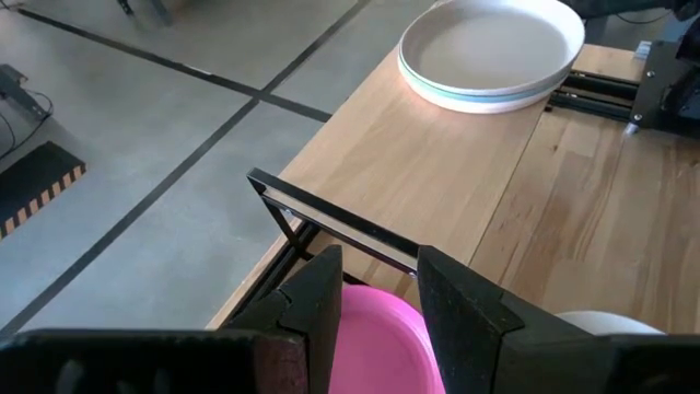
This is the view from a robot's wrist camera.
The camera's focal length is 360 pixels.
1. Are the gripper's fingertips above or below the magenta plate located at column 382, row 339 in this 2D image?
above
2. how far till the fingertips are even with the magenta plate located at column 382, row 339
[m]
0.214
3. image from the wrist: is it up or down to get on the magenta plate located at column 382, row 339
down
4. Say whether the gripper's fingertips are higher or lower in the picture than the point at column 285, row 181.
lower
